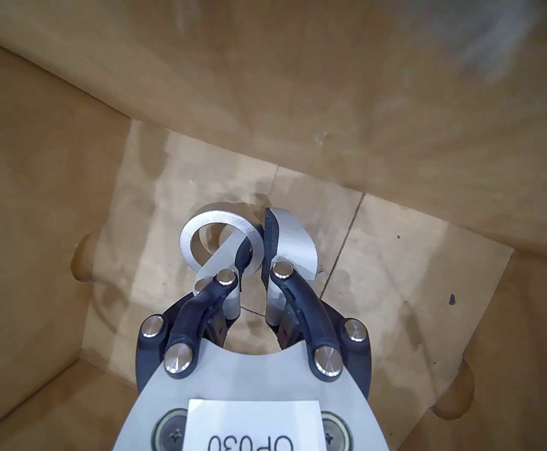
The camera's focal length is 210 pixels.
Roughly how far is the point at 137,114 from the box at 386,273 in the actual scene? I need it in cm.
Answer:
20 cm
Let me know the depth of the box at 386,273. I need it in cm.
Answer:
14 cm
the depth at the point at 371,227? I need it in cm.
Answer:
13 cm
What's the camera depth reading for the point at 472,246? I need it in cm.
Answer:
13 cm
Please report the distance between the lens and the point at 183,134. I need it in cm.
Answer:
14 cm
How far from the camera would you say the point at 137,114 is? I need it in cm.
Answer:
13 cm
